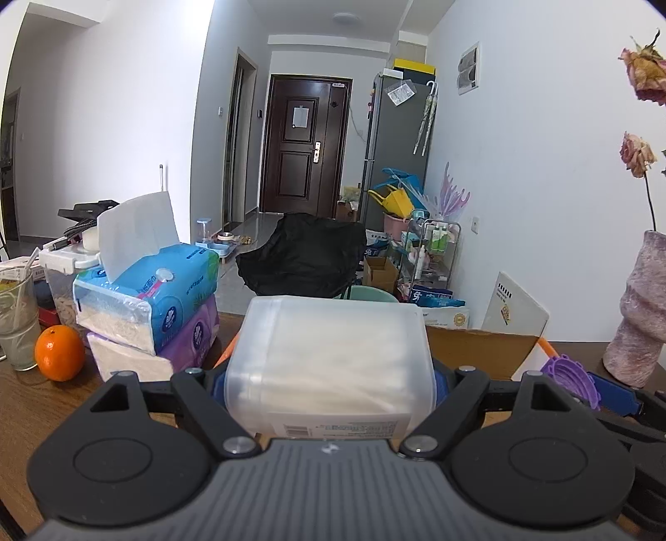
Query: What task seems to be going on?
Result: Handling a clear plastic container
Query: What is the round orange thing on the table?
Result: It is an orange fruit.
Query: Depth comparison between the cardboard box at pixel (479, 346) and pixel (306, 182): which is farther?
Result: pixel (306, 182)
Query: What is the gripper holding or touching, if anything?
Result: Seemingly a translucent plastic container
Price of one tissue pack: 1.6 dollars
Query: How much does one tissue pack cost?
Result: One tissue pack costs 1.6 dollars.
